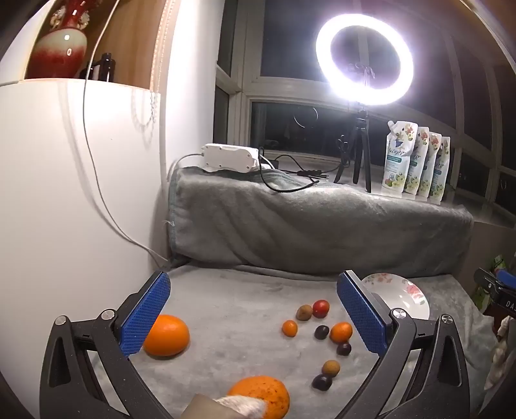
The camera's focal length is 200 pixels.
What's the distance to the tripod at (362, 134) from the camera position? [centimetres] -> 41.1
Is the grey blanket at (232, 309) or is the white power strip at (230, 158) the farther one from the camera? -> white power strip
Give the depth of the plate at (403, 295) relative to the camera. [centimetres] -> 32.2
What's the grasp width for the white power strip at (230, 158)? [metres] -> 0.053
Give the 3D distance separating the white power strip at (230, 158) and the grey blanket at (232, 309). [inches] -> 11.7
